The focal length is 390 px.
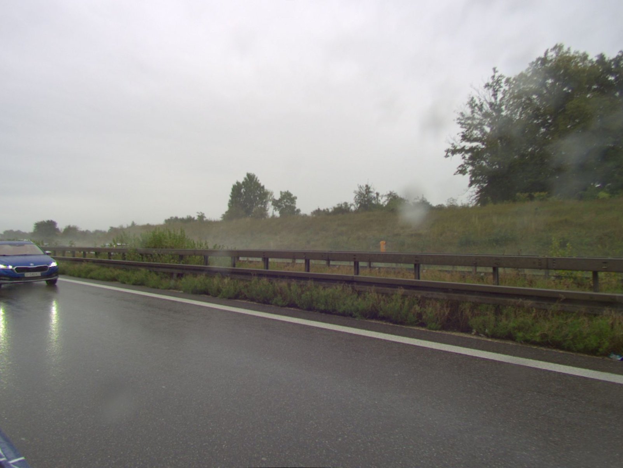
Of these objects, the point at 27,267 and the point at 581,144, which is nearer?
the point at 27,267

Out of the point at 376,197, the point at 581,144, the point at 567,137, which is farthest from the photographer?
the point at 376,197

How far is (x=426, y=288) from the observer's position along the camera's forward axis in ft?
22.5

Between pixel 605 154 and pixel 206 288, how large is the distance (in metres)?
44.3

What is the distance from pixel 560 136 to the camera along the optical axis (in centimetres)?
4444

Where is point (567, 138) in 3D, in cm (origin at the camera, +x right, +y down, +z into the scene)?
(2823, -1020, 4429)

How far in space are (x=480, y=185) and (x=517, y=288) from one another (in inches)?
1814

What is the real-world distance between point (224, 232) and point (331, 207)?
1678 centimetres

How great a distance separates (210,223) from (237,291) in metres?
56.7

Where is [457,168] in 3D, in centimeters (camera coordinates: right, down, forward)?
(1776, -779, 4845)

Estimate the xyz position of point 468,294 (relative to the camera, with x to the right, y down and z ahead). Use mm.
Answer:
(2515, 947, 6382)

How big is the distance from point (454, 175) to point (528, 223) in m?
19.4

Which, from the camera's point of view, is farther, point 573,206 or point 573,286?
point 573,206

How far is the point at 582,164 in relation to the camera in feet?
149

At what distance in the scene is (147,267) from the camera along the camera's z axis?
12996 mm

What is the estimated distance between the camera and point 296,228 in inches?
1867

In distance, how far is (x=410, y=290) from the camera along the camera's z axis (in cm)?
694

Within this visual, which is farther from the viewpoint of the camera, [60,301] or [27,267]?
[27,267]

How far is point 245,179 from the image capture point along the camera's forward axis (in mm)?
79176

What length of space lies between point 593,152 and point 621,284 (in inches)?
1692

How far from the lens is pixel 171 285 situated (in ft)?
37.9

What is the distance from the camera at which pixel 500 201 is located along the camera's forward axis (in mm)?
42806

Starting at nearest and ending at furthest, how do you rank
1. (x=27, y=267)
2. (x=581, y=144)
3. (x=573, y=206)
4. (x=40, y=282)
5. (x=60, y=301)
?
(x=60, y=301) < (x=27, y=267) < (x=40, y=282) < (x=573, y=206) < (x=581, y=144)
